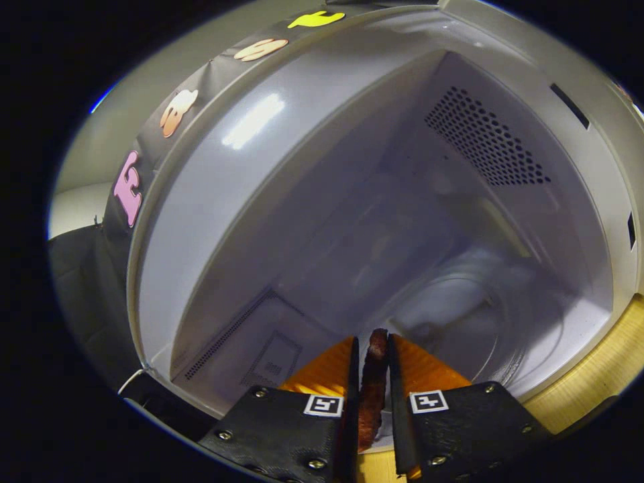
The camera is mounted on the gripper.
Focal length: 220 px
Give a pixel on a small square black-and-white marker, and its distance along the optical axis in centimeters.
<324, 404>, 6.0 centimetres
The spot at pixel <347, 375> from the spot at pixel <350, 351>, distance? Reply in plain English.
A straight line from the spot at pixel <347, 375> to the spot at pixel <350, 351> would be 2.6 centimetres long.
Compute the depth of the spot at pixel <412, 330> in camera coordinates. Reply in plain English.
Relative to the camera, the spot at pixel <412, 330> sits at a depth of 21.6 centimetres.
